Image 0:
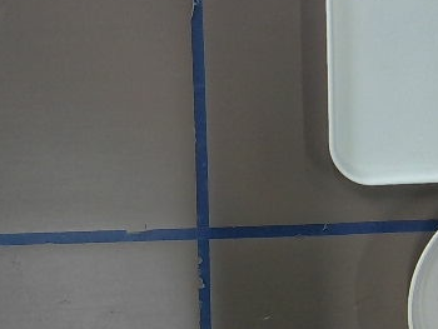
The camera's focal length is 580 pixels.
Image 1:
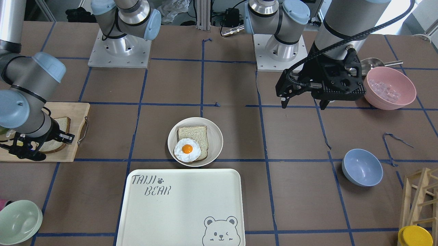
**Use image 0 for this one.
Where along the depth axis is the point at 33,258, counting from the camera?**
roughly 19 inches

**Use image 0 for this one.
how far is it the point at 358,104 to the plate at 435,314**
roughly 7 inches

